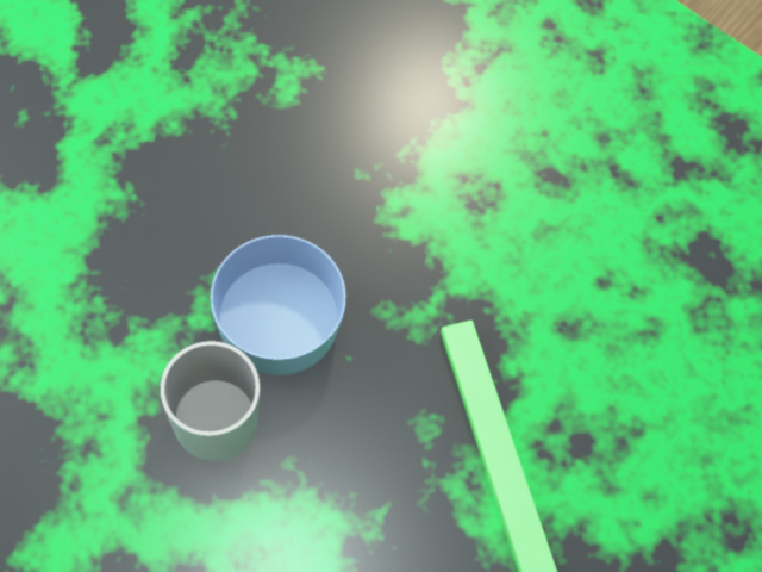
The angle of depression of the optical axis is 66°.
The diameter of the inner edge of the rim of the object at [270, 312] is 4 in.
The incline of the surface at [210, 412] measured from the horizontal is 0°.
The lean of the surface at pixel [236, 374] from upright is 3°.
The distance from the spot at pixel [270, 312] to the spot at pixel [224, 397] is 3 in.
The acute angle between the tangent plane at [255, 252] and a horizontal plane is 85°.
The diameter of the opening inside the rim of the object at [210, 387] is 2 in.
